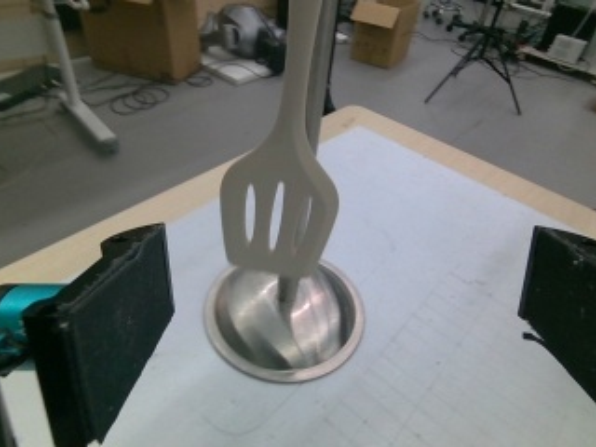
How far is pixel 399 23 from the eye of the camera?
251.4cm

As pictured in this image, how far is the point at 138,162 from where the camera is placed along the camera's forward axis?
163.6 centimetres

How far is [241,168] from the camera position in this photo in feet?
0.905

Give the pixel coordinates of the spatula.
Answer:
(280, 215)

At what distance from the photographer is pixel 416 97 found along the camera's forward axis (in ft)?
7.794

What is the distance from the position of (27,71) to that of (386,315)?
7.867 ft

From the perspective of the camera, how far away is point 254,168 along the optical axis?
27.5 centimetres

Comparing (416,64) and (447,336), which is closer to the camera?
(447,336)

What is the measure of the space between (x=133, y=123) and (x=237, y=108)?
19.75 inches

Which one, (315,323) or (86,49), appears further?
(86,49)

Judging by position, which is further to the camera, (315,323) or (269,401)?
(315,323)

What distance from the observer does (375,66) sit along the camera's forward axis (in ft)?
8.906

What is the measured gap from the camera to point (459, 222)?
1.646 feet

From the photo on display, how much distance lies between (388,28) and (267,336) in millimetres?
2558

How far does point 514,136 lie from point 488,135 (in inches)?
5.85

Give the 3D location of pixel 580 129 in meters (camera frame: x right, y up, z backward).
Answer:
(1.608, 0.536, -2.254)

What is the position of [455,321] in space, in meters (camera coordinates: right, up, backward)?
(0.152, -0.095, -0.387)

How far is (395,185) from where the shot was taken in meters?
0.549
